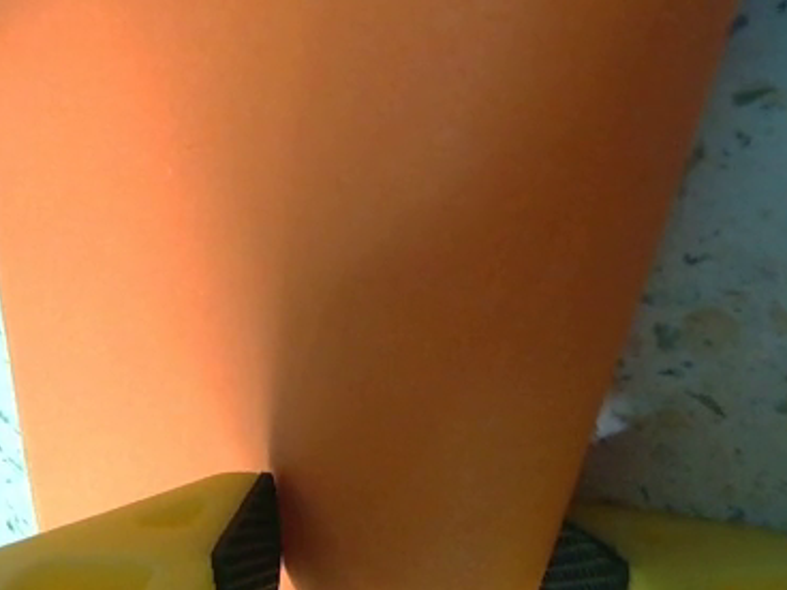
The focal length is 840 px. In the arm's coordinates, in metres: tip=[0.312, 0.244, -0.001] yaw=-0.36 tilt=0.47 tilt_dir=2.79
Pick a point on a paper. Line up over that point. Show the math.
Paper: pixel (347, 65)
Going straight down, the gripper lands at: (424, 511)
Gap right in the picture ~ -0.005 m
Gap up in the picture ~ 0.051 m
Picture right, in the arm's axes = (cos(yaw), sin(yaw)) = (cos(-0.36), sin(-0.36)) = (0.936, -0.352)
Picture up, in the arm's axes = (-sin(yaw), cos(yaw)) = (0.352, 0.936)
Move = gap right * picture right + gap up * picture up = -0.005 * (0.936, -0.352) + 0.051 * (0.352, 0.936) = (0.013, 0.049) m
New position = tip + move = (0.312, 0.244) + (0.013, 0.049) = (0.325, 0.293) m
Distance to move = sqrt(0.013**2 + 0.049**2) = 0.051 m
Lined up before moving (within 0.02 m)? 0.051 >= 0.02, so no
